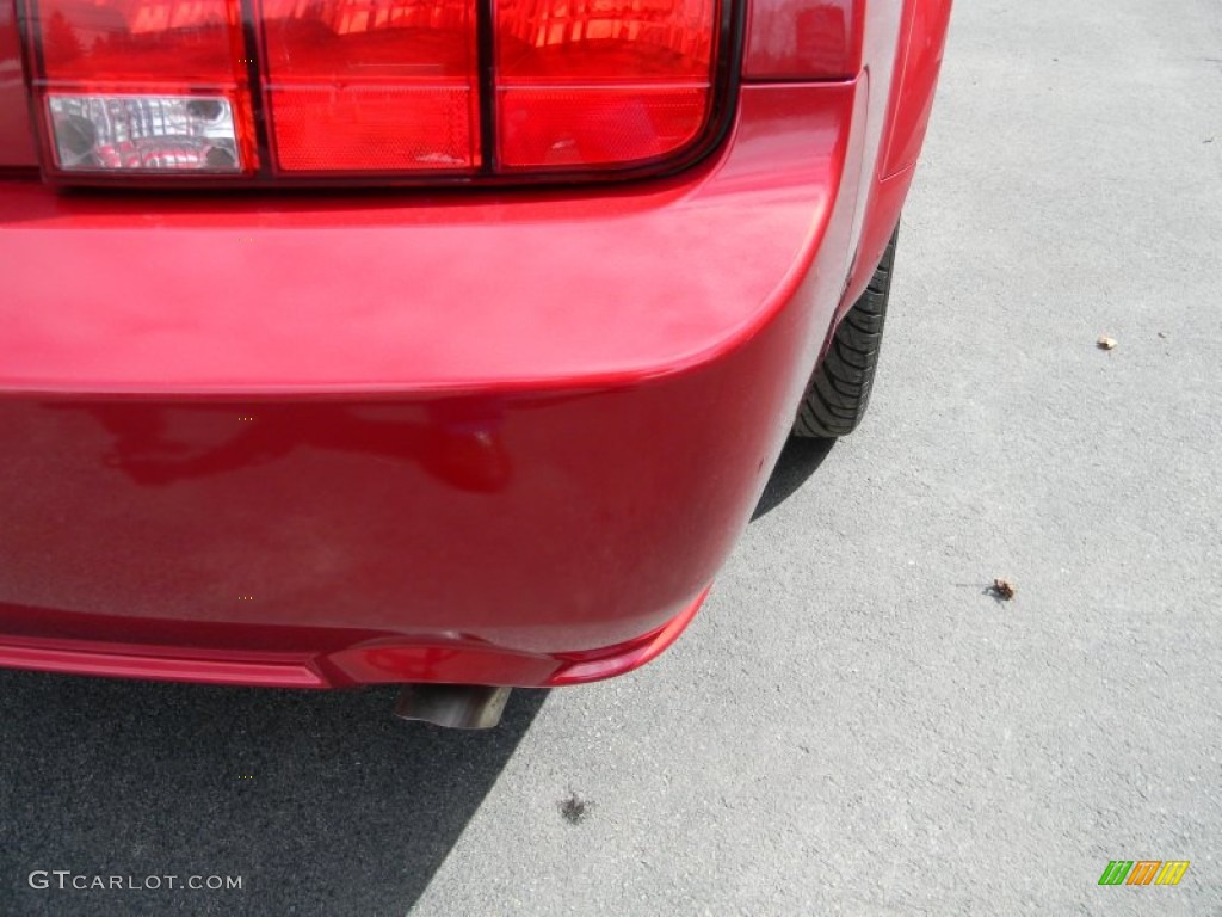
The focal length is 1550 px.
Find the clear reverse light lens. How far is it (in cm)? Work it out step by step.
Location: (144, 134)
Opposite edges: (51, 129), (235, 136)
Apparent size = sqrt((235 - 51)^2 + (136 - 129)^2) = 184 px
Physical size: about 11.6 cm
Distance = focal length * physical size / apparent size = 1550 * 11.6 / 184 = 97.7 cm
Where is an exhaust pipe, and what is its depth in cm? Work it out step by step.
Location: (452, 705)
Opposite edges: (395, 703), (504, 706)
Apparent size = sqrt((504 - 395)^2 + (706 - 703)^2) = 109 px
Physical size: about 8.3 cm
Distance = focal length * physical size / apparent size = 1550 * 8.3 / 109 = 118.0 cm
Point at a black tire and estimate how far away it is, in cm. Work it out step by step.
Location: (850, 362)
Opposite edges: (818, 438), (899, 231)
Apparent size = sqrt((899 - 818)^2 + (438 - 231)^2) = 222 px
Physical size: about 23.7 cm
Distance = focal length * physical size / apparent size = 1550 * 23.7 / 222 = 165.5 cm
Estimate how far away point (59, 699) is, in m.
1.44
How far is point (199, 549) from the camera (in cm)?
100.9
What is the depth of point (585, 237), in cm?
98.2
